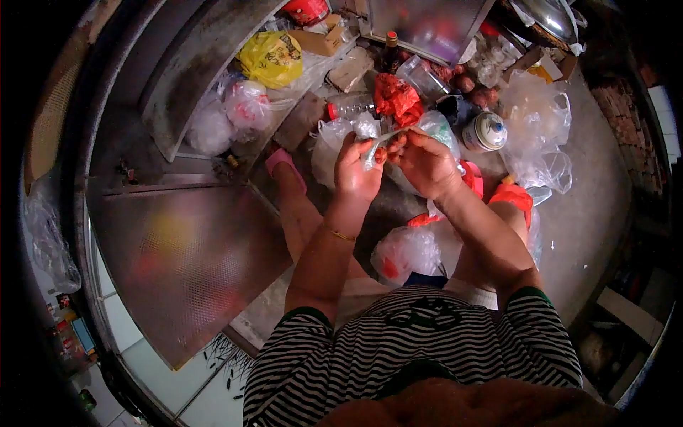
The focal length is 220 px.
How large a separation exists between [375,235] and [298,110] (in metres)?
0.568

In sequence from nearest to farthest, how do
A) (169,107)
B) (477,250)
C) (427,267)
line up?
1. (477,250)
2. (169,107)
3. (427,267)

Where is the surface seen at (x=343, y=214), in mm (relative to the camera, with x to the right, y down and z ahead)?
(-16, 2, 339)

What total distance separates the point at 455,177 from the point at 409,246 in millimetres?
444

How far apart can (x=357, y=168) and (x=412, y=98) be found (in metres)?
0.484

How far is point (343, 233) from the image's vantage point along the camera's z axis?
34.9 cm

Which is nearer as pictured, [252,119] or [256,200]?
[252,119]

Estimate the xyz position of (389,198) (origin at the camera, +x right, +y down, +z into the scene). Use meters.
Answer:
(0.133, -0.053, 0.810)

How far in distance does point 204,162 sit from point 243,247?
357 mm

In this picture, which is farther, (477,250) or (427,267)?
(427,267)

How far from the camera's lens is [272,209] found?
75.2cm

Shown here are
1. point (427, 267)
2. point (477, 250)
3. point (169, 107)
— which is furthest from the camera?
point (427, 267)

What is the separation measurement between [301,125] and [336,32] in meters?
0.366

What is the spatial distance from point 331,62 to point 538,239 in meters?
1.067

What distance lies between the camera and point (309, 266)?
351 mm

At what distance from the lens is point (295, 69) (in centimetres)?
58.5

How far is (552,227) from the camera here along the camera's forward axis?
0.789 meters

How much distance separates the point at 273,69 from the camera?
53.1 cm

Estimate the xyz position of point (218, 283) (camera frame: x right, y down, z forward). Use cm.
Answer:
(-61.1, 32.0, 81.9)

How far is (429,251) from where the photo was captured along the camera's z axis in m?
0.681

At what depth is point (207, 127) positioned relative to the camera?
0.533 m

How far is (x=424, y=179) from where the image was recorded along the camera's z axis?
0.315 metres

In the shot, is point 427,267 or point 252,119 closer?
point 252,119
